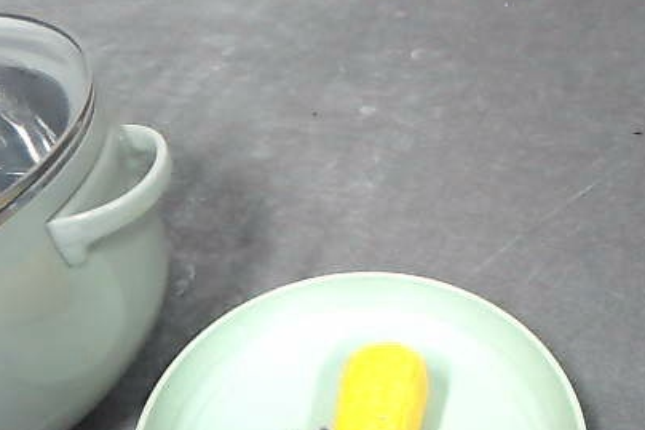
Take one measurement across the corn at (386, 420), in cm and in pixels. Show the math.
Actual size ≈ 3.7 cm
Edges: (336, 409), (418, 427)
Apparent size = √((418 - 336)² + (427 - 409)²) = 84 px
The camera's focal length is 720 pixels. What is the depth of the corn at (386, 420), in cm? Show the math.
Depth = focal length · actual size / apparent size = 720 · 3.7 / 84 = 31.7 cm
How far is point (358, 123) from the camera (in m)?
0.53
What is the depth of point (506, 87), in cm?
53.3
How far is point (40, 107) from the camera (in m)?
0.40
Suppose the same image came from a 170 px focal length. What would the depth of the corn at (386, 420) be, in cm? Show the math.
Depth = focal length · actual size / apparent size = 170 · 3.7 / 84 = 7.5 cm
